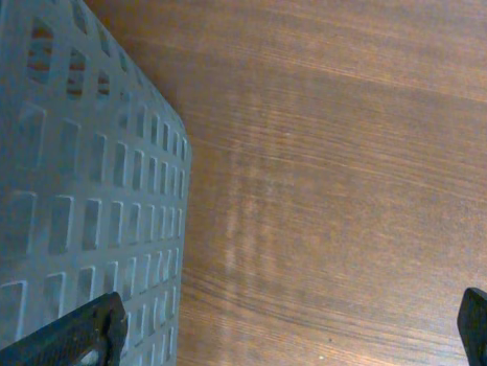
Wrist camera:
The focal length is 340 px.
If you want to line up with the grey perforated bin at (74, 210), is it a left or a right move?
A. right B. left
B
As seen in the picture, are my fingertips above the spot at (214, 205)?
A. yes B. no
B
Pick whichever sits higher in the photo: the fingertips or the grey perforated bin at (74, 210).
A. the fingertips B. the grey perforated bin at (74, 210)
B
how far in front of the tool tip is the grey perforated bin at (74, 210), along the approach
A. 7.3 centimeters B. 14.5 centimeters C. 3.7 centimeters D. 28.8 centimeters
A
